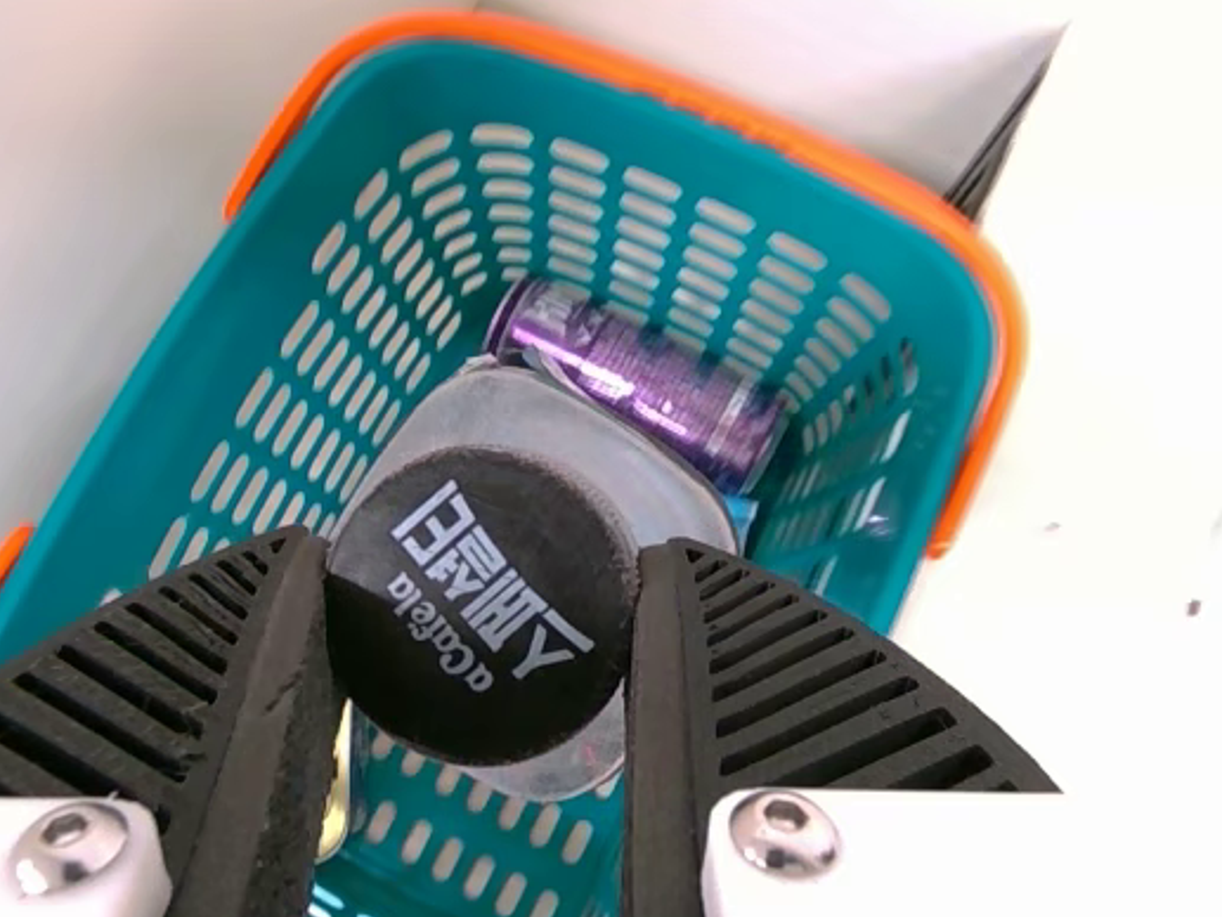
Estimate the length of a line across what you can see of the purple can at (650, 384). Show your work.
Physical size ≈ 15.3 cm
Opposite edges: (504, 299), (771, 455)
Size in pixels = √((771 - 504)² + (455 - 299)²) = 309 px
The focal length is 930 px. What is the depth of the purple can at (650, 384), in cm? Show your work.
Distance from the camera = focal length × physical size / size in pixels = 930 × 15.3 / 309 = 46.0 cm
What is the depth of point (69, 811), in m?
0.07
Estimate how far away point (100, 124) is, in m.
0.32
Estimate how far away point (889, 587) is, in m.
0.28
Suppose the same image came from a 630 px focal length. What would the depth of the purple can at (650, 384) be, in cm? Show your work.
Distance from the camera = focal length × physical size / size in pixels = 630 × 15.3 / 309 = 31.2 cm
